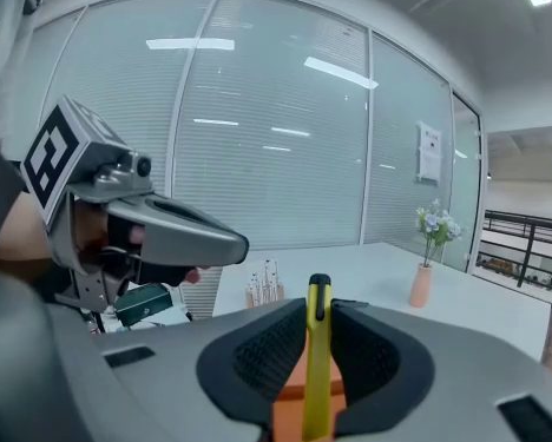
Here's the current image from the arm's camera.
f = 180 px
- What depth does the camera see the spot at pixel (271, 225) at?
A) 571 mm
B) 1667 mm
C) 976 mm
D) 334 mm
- C)
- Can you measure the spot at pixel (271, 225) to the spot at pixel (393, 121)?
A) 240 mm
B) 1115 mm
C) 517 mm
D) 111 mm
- B)
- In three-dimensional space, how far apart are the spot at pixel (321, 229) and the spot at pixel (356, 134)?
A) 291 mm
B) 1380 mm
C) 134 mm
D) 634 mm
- D)
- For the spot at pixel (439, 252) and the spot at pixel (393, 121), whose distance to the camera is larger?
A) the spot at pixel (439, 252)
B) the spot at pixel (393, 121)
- A)
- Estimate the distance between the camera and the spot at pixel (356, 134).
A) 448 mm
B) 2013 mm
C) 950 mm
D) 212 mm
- C)
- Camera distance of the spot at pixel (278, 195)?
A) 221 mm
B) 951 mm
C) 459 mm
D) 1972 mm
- B)
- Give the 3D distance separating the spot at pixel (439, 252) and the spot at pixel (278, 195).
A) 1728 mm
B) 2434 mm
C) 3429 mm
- A)
